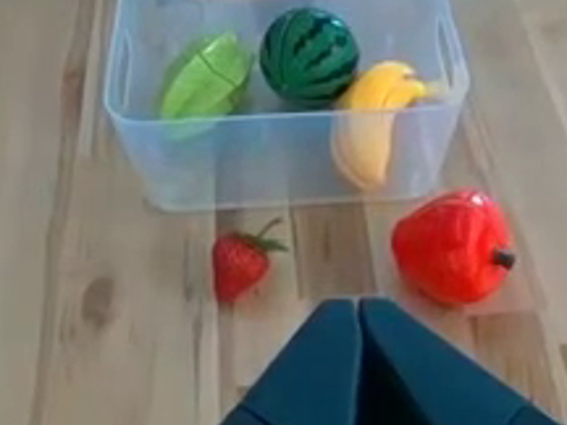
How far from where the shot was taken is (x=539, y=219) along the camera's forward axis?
0.500 m

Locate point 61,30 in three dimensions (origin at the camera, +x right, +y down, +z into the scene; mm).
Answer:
(-161, -133, 616)

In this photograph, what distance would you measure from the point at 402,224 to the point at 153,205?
0.151 m

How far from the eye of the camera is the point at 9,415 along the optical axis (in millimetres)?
429

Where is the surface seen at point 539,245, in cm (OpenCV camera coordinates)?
(14.6, 1.8, 48.8)

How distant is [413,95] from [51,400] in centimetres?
26.8

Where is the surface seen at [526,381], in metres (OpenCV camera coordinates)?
(0.123, 0.086, 0.436)

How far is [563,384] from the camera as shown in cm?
43.5

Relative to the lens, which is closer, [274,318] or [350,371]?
[350,371]

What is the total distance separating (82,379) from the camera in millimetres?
441

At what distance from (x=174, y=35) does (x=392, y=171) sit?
7.48 inches

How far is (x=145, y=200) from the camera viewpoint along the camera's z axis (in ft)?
1.689

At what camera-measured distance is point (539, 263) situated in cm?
48.0

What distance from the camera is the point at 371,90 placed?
1.671 ft

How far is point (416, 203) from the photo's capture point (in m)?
0.509

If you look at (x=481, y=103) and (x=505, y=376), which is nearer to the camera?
(x=505, y=376)

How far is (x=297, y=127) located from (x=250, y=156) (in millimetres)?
35

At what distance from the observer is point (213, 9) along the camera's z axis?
600 millimetres

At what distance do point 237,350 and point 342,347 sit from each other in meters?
0.367

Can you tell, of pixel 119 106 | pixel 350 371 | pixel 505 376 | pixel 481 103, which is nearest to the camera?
pixel 350 371

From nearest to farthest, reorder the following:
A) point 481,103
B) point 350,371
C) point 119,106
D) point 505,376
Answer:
point 350,371
point 505,376
point 119,106
point 481,103

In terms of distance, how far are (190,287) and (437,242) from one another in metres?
0.137

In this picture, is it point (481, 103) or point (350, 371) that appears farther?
point (481, 103)
